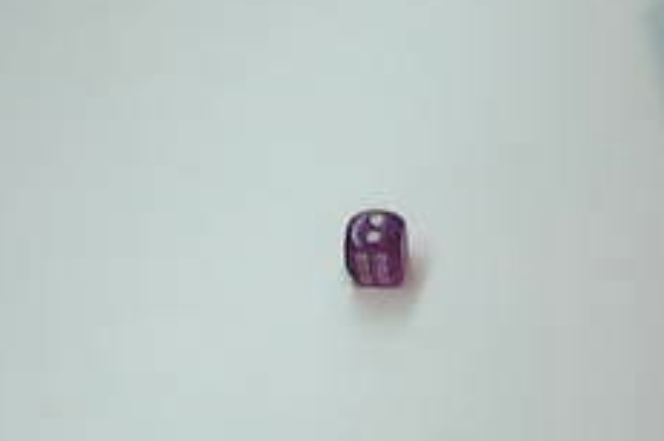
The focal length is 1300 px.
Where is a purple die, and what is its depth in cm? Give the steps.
Pixel: (379, 233)
Edges: (374, 210), (374, 284)
Span in pixels = 284 - 210 = 74 px
Physical span ~ 1.5 cm
Distance from the camera = focal length * physical span / span in pixels = 1300 * 1.5 / 74 = 26.4 cm
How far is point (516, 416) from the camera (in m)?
0.245
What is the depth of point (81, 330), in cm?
27.8
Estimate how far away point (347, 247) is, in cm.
26.7
